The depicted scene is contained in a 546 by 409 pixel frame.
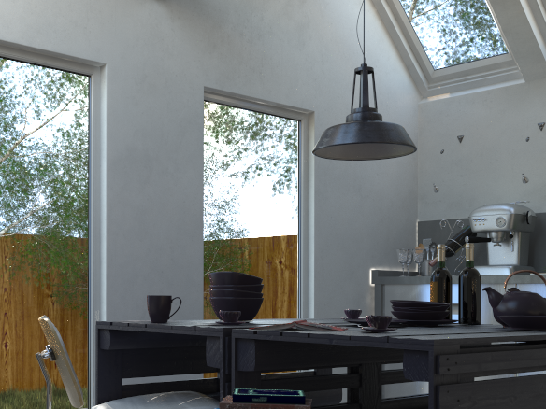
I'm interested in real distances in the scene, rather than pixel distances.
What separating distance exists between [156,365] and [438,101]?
3612mm

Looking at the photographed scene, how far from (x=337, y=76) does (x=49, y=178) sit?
7.80 feet

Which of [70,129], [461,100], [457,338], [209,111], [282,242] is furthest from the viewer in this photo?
[461,100]

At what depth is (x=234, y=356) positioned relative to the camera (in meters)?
2.72

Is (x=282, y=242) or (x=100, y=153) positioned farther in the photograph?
(x=282, y=242)

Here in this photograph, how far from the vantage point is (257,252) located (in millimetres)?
5193

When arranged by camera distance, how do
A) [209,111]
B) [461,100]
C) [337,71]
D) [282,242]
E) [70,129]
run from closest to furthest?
[70,129] → [209,111] → [282,242] → [337,71] → [461,100]

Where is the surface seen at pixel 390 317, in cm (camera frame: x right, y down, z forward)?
(37, 36, 265)

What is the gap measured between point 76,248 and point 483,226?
273 cm

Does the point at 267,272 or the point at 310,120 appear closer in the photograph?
the point at 267,272

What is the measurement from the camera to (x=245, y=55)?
16.9 ft

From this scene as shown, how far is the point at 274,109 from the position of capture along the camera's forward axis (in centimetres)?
538

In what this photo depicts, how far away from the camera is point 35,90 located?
413 centimetres

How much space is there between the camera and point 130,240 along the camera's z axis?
438cm

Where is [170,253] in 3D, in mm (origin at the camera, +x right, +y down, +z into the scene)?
(-575, 273, 4577)

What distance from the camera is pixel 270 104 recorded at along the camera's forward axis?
534 cm

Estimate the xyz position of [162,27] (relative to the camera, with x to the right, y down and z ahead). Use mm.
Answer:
(-612, -986, 4670)

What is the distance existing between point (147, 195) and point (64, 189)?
49cm

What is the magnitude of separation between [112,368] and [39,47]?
5.65ft

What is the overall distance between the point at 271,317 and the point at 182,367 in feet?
5.51

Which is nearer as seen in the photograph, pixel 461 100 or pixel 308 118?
pixel 308 118

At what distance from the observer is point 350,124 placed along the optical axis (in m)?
3.45

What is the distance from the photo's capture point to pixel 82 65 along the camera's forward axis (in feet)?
14.2
